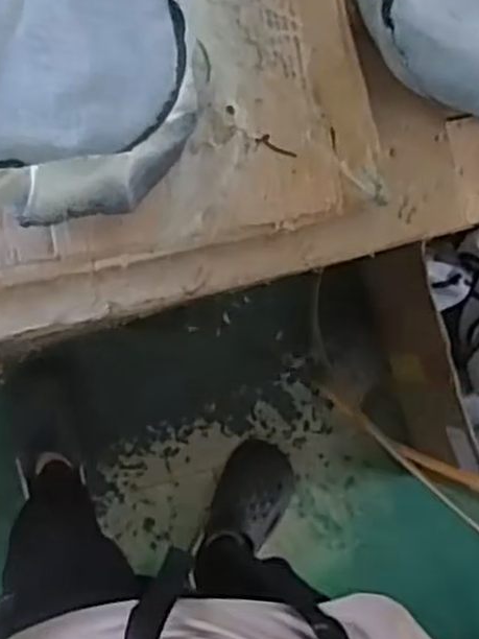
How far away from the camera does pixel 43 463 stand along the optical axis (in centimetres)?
131.7

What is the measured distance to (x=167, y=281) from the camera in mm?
692

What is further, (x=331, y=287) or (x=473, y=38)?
(x=331, y=287)

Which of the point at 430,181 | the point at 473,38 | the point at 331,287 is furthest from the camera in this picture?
the point at 331,287

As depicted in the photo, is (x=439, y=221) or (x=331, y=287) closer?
(x=439, y=221)

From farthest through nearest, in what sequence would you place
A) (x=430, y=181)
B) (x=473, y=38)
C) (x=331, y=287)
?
(x=331, y=287) → (x=430, y=181) → (x=473, y=38)

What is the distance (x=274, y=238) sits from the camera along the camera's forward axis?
0.68 meters

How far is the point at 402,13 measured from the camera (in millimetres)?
648

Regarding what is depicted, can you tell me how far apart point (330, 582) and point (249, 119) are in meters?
1.03

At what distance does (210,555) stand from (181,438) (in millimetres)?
206

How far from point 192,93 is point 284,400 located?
887mm

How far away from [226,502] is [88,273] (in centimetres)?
79.0

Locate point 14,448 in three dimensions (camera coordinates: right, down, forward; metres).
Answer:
(-0.410, 0.232, 1.406)

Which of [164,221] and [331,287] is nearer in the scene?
[164,221]

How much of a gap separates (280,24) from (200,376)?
837 millimetres

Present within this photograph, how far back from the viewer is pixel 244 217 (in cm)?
66.7

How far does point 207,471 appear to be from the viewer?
1424 millimetres

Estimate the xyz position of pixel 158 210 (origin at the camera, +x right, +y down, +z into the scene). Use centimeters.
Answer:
(-7.0, -9.3, 66.2)

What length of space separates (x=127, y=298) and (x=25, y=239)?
10.3 centimetres

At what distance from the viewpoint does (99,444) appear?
141.3 cm

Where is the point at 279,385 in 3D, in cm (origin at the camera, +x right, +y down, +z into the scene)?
(6.7, 11.7, 144.4)

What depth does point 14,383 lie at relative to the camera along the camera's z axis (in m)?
1.40

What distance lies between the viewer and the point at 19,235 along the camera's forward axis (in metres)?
0.65
